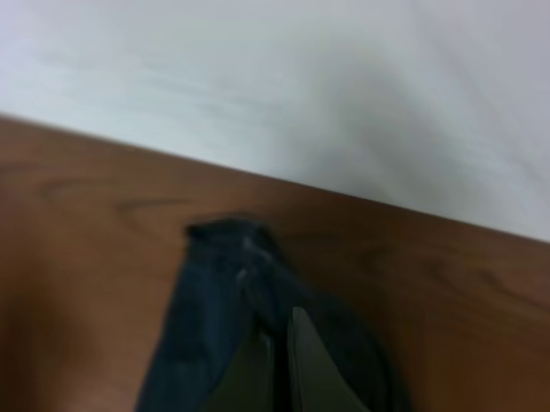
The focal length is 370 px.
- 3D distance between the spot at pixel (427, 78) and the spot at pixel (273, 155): 21.8cm
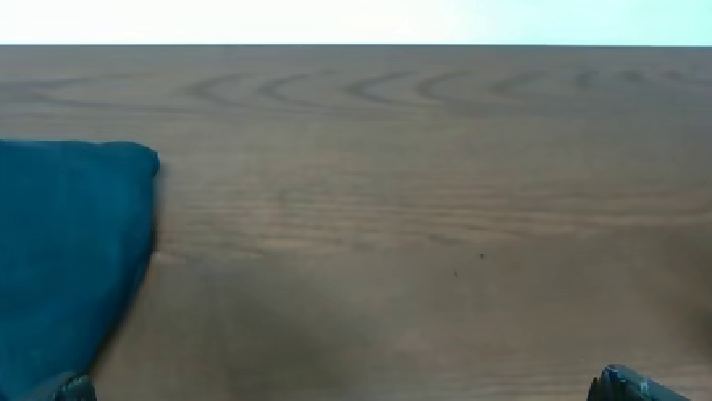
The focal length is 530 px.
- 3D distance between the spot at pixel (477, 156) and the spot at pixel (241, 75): 31.1cm
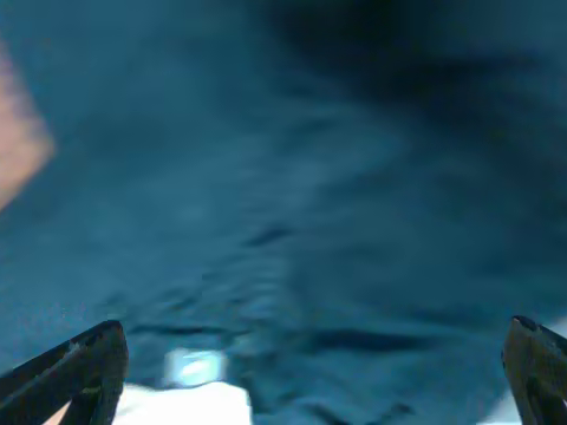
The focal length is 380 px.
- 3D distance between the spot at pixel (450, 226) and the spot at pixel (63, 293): 28.8cm
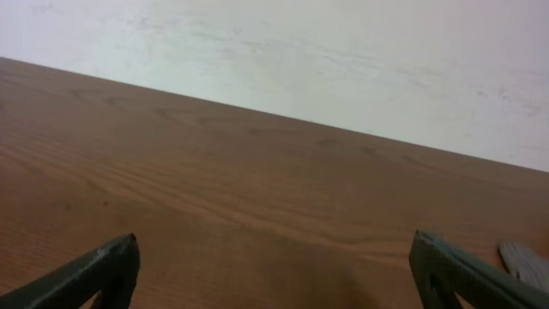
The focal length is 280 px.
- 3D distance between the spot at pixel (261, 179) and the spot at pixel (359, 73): 29.3cm
